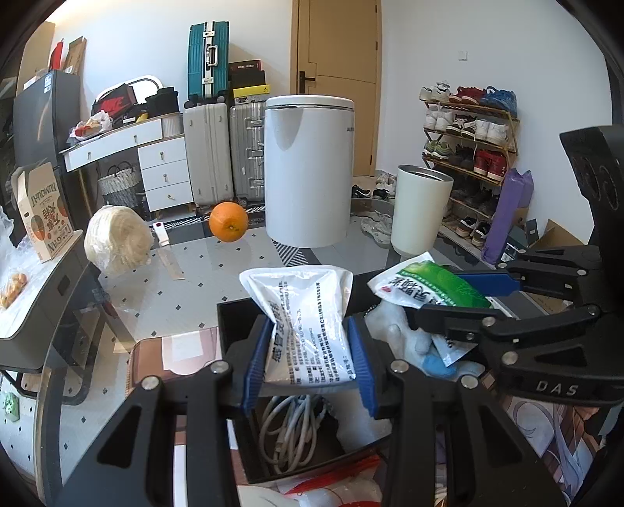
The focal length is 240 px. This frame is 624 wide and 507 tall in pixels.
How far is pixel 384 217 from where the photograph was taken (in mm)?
478

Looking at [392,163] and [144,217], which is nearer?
[144,217]

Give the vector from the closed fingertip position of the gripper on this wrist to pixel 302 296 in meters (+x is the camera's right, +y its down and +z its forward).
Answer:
(-0.004, -0.014, 0.001)

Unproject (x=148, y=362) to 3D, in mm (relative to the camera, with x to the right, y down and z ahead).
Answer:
(-160, 102, 180)

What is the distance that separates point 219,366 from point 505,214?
4.758 ft

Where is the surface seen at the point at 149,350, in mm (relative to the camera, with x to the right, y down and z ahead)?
(-165, 93, 192)

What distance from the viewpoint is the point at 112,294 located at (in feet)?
0.84

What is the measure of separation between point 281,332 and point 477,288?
5.23 inches

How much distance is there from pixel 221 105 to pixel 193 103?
0.20 meters

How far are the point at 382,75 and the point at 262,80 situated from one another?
132.6cm

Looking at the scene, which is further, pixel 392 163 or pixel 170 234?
pixel 392 163

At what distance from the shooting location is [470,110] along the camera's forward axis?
1.05 metres

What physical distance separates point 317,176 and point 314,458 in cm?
31.6

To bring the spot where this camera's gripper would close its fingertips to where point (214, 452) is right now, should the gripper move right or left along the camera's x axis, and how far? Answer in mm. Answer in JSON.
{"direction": "left", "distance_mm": 23}

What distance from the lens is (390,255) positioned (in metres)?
0.35

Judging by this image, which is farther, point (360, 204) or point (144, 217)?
point (144, 217)

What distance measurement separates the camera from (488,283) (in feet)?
0.42

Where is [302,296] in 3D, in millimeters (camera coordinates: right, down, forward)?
(-4, 21, 132)

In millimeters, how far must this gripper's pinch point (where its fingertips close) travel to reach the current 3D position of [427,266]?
88

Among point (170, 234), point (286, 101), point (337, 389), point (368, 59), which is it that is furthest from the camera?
point (368, 59)

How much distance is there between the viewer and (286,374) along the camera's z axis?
10.0cm

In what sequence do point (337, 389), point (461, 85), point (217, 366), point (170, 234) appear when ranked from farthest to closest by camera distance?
point (461, 85), point (170, 234), point (337, 389), point (217, 366)

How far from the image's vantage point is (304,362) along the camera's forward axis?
0.352ft

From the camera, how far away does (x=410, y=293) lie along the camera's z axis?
5.50 inches

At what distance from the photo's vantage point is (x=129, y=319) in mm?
223

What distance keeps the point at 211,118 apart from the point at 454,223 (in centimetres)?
178.8

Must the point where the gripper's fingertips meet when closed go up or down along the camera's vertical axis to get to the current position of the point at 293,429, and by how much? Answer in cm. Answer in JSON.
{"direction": "down", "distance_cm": 7.3}
